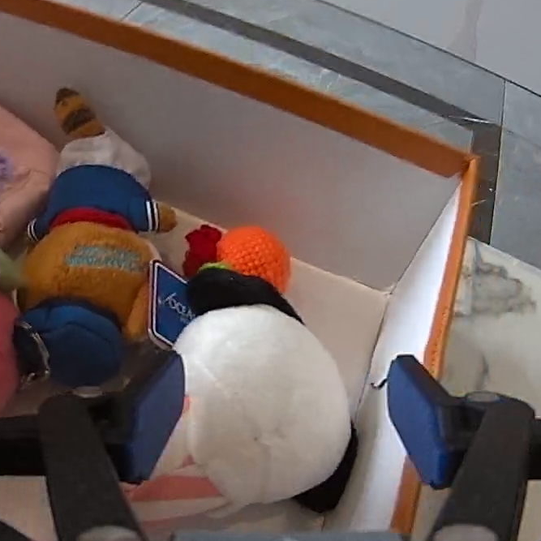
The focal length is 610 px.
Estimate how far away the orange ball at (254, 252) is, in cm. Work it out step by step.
Actual span ~ 3.7 cm
Edges: (221, 236), (290, 269)
Span in pixels = sqrt((290 - 221)**2 + (269 - 236)**2) = 76 px
Distance from the camera = focal length * actual span / span in pixels = 610 * 3.7 / 76 = 29.7 cm
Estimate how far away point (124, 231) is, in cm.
26.8
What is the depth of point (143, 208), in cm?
27.9
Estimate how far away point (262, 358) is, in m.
0.217
